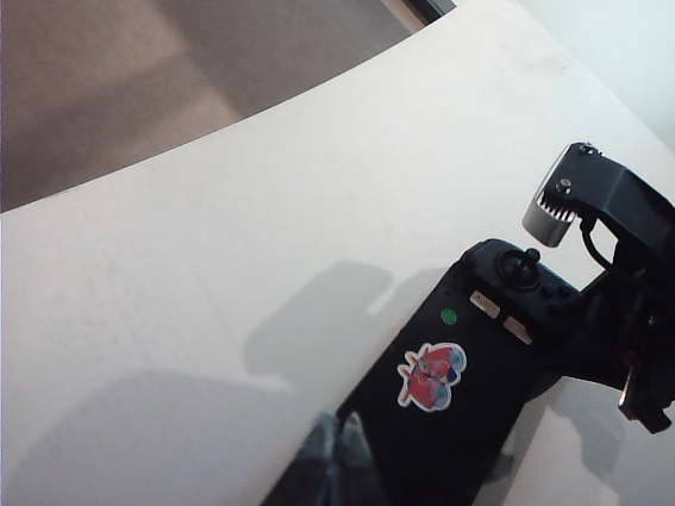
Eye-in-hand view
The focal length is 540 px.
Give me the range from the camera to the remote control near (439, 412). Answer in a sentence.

The remote control near (439, 412) sits about 30.3 centimetres away.

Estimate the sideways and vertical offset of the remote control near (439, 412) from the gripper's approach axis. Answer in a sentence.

The in-plane displacement from the gripper axis to the remote control near (439, 412) amounts to 3.5 centimetres right and 16.1 centimetres down.

